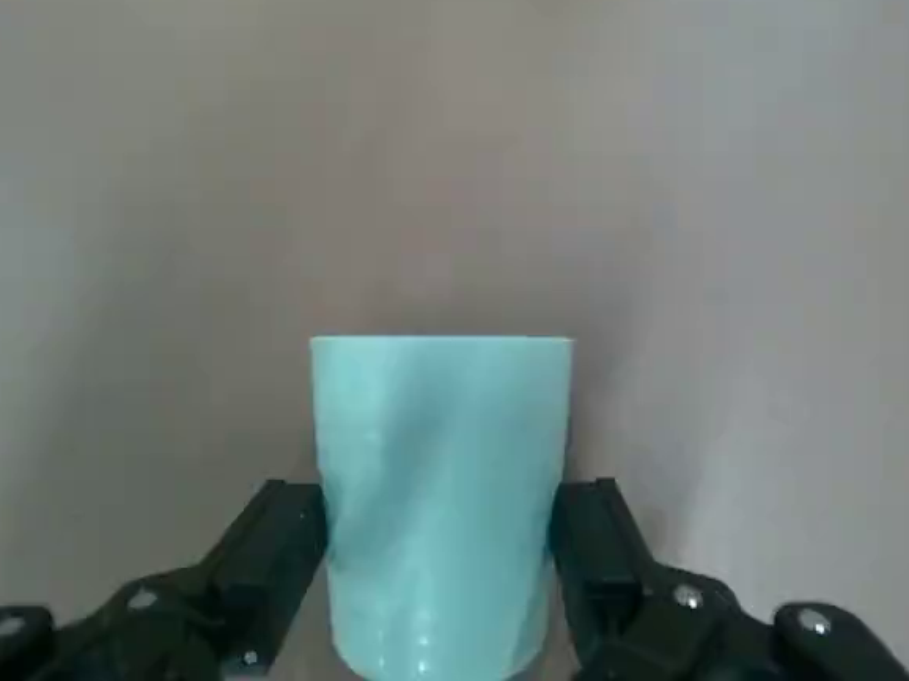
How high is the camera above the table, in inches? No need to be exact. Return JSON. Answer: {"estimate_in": 8}
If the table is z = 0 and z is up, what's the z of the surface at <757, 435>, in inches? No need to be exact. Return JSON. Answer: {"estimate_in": 0}
